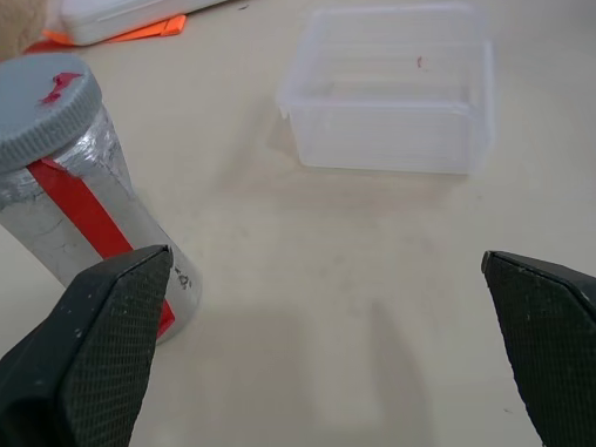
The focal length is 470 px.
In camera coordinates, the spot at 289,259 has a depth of 20.8 centimeters.
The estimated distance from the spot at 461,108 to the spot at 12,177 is 16.5 centimeters.
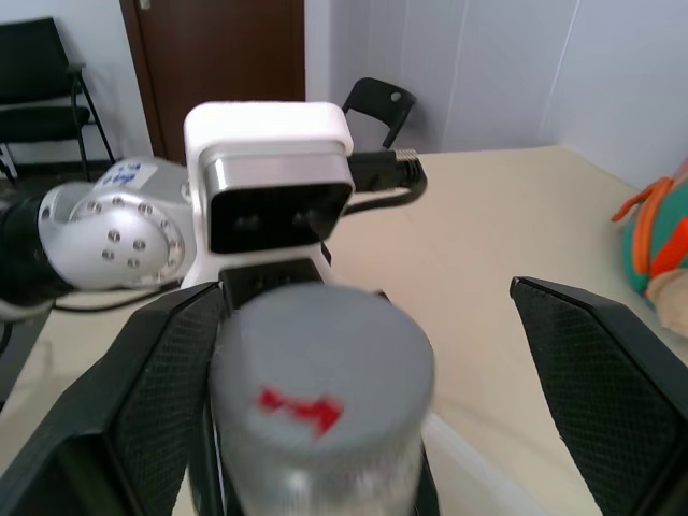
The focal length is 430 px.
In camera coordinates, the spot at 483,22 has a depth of 89.8 centimeters.
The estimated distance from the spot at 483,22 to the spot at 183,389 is 103.4 centimeters.
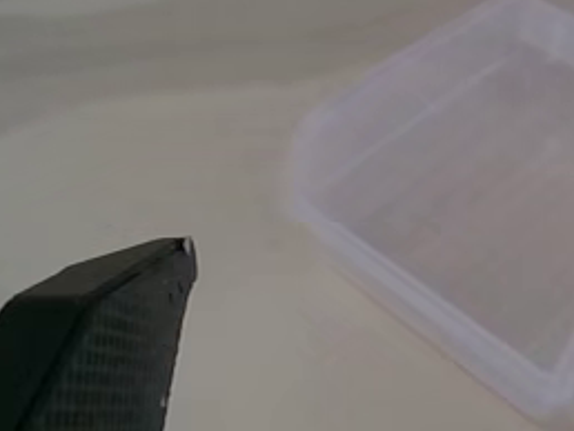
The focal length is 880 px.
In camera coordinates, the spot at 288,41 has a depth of 33.2 centimeters.
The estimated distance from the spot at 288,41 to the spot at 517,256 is 12.9 centimeters.
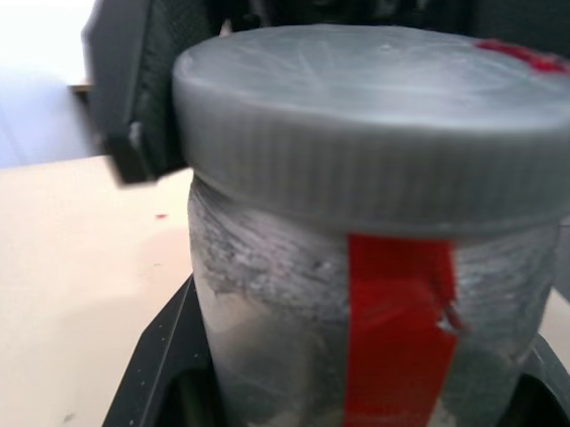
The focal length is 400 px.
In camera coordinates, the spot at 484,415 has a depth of 5.9 centimeters.
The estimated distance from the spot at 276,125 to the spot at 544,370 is 5.6 centimeters.
